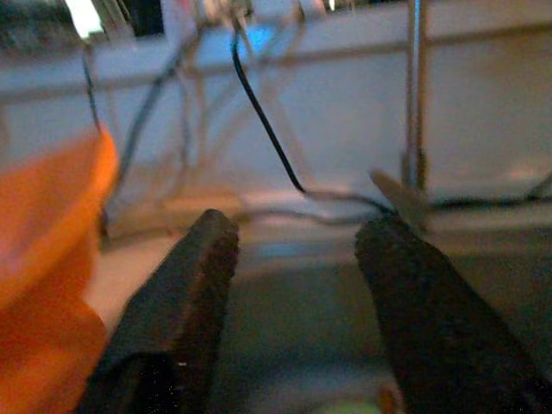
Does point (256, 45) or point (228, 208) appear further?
point (228, 208)

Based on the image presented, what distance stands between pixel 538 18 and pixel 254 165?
1.105 feet

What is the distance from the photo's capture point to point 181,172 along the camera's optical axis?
0.45 m

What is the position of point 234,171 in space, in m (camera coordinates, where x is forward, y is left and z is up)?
(0.445, 0.052, 0.042)

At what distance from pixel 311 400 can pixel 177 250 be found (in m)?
0.37

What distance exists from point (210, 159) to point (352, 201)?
0.616ft

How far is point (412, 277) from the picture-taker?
0.07m

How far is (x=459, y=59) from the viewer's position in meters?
0.38

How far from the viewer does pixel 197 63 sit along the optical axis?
1.263 feet

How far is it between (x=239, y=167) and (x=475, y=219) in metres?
0.29

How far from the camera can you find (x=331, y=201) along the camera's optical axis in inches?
17.19

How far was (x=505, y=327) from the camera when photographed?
62 mm

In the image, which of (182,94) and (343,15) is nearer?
(343,15)

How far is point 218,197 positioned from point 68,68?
23.2 centimetres

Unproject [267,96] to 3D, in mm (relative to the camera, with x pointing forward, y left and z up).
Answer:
(404, 8, 127)

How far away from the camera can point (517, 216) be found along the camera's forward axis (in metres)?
0.39

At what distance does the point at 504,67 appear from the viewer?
1.236 ft

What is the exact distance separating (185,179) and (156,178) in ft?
0.12

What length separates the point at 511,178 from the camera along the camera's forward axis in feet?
1.37

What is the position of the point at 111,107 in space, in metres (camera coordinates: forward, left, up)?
(0.418, 0.200, 0.118)
